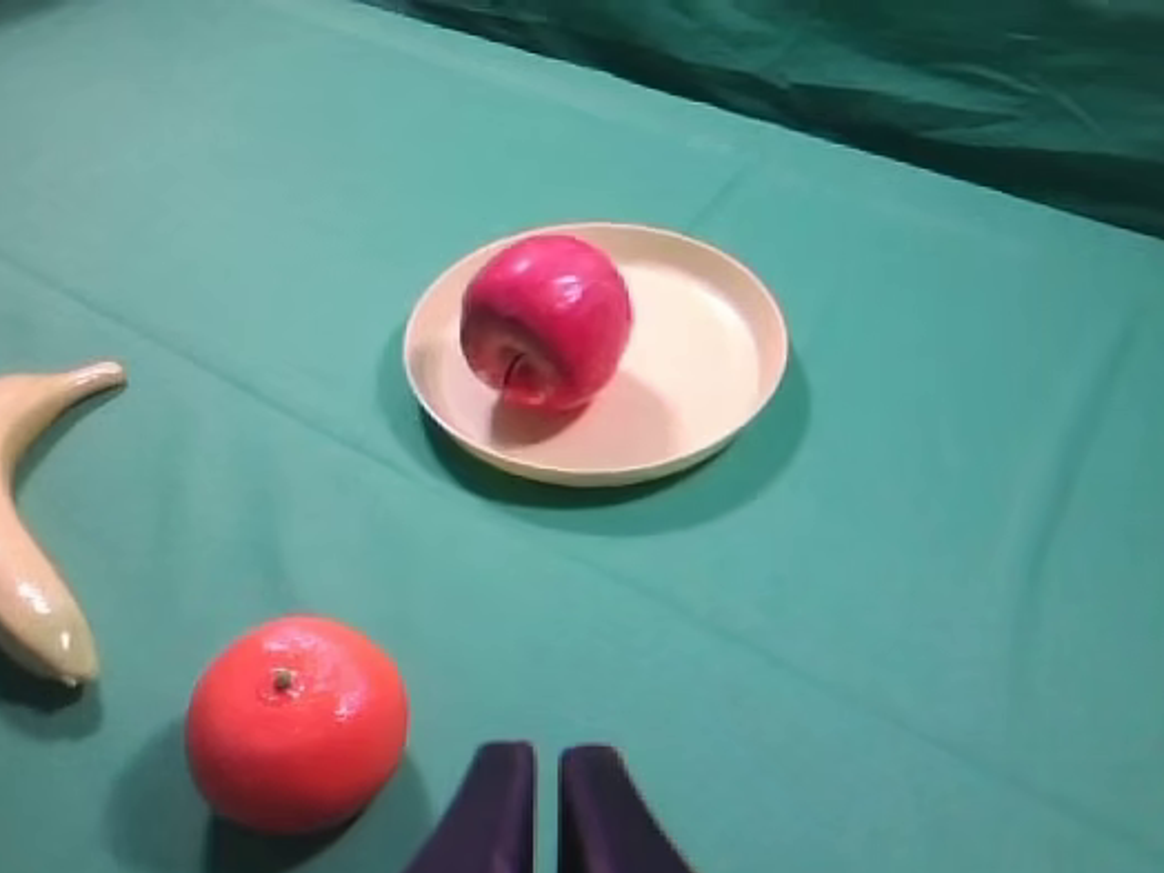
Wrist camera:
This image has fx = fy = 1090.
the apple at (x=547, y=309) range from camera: 47 cm
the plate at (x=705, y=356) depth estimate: 55 cm
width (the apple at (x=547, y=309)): 8 cm
